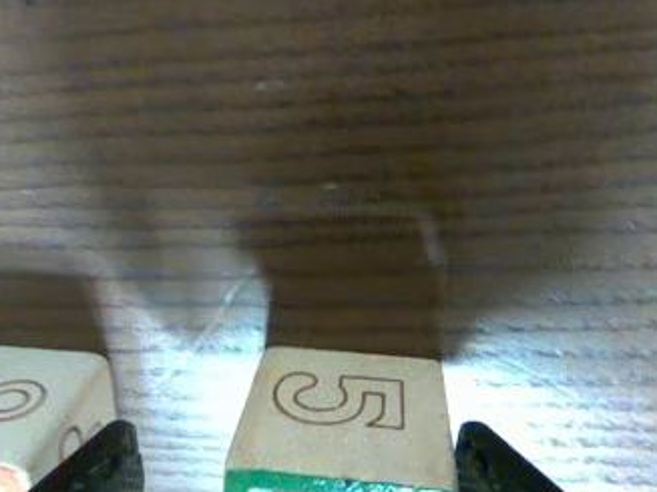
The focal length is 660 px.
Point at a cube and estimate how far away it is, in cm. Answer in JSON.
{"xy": [338, 466], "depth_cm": 8.3}
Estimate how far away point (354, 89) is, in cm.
9.4
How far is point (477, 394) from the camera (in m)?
0.109
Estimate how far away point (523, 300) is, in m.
0.102
